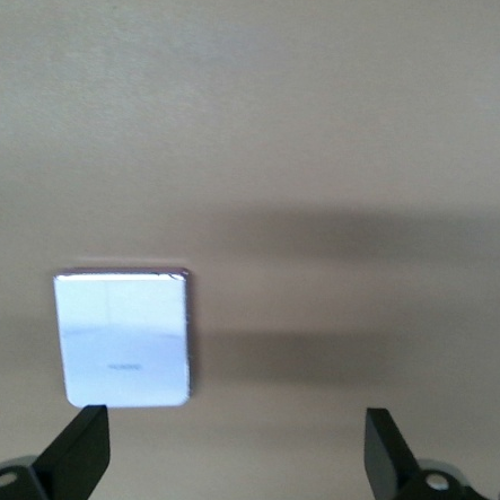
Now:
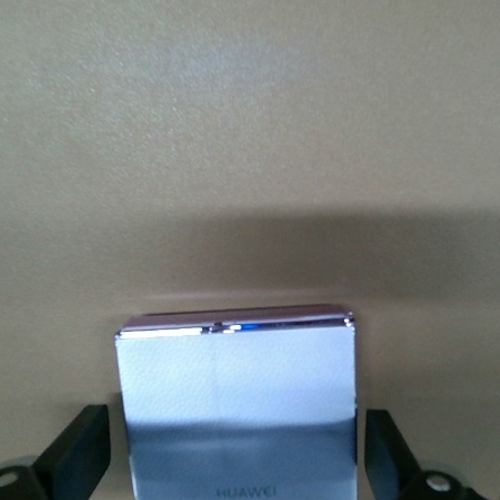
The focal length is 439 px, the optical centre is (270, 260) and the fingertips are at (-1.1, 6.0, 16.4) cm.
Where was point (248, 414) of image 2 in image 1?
[125, 323]
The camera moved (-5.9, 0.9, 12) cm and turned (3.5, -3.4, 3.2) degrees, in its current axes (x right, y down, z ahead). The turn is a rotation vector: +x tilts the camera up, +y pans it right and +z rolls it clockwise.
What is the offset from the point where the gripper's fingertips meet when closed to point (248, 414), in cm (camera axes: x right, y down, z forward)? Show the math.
In image 1: (125, 323)
Lens distortion: small
Corrected for the turn = (125, 323) rotated by (-3.5, 3.4, -3.2) degrees = (156, 357)
Parallax in x = 156 - 248 = -92 px
Pixels from centre = 156 - 270 = -114 px
Depth = (focal length * move right - pixels from centre * move ahead) / parallax = (439 * (-5.9) - (-114) * 12) / (-92) = (-2590.1 - (-1368)) / (-92) = -1222.1 / (-92) = 13.3 cm
Right of the camera = (x - centre x) * depth / focal length = (248 - 270) * 13.3 / 439 = -0.7 cm
Down from the camera = (y - centre y) * depth / focal length = (414 - 260) * 13.3 / 439 = 4.7 cm
Offset = (right, down, depth) - fingertips = (-0.7, 4.7, 13.3) - (-1.1, 6.0, 16.4) = (0.4, -1.3, -3.1) cm
Between the fingers? maybe
